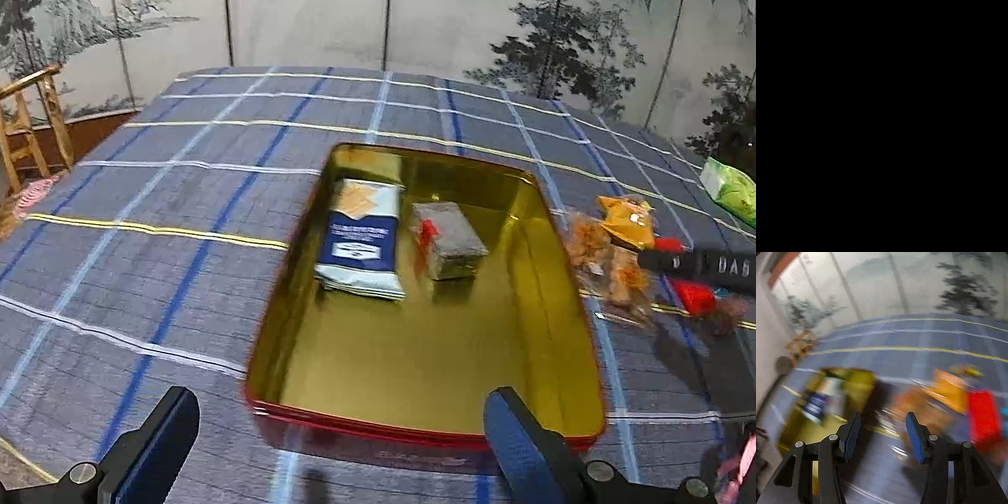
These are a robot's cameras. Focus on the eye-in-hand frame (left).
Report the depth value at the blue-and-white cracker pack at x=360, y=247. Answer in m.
0.269 meters
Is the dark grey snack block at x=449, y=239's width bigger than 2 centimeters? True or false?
True
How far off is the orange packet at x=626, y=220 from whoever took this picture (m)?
0.298 meters
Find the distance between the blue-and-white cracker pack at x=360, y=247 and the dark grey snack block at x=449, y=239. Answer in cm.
6.3 centimeters
